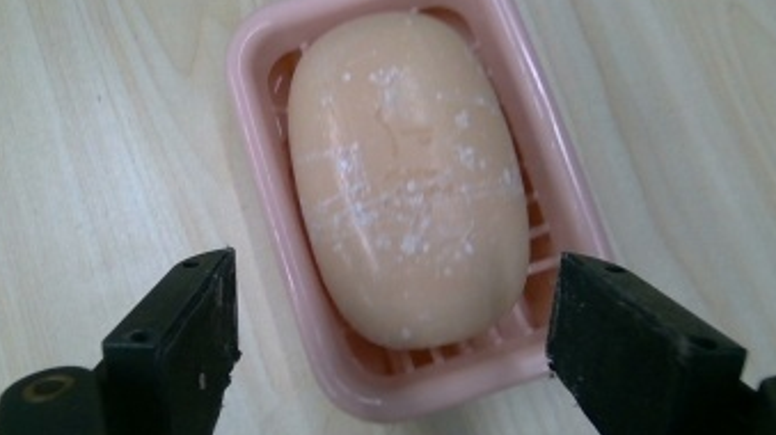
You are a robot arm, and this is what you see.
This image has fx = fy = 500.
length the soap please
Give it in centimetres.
9.1 centimeters.
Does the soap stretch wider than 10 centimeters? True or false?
False.
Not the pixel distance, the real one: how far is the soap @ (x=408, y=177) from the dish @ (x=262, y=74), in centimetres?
5.4 centimeters.
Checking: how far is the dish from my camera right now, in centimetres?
14.2 centimeters.
